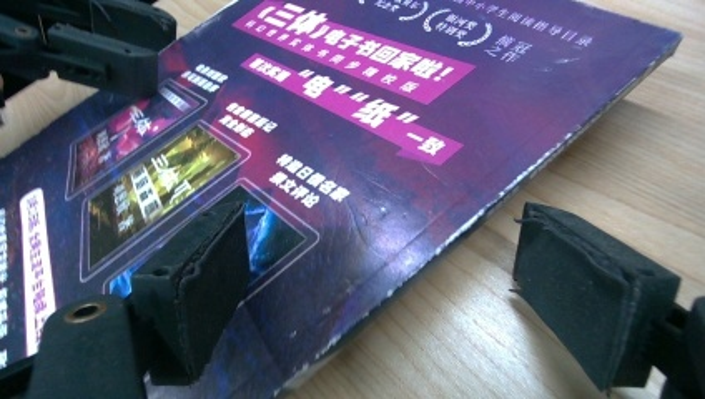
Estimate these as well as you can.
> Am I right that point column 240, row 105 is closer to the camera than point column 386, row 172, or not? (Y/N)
N
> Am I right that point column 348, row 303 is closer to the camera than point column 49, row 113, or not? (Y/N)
Y
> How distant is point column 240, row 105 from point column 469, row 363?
~125 mm
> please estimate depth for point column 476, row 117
Point column 476, row 117 sits about 98 mm away.
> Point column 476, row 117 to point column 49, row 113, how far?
Roughly 292 mm in a straight line.
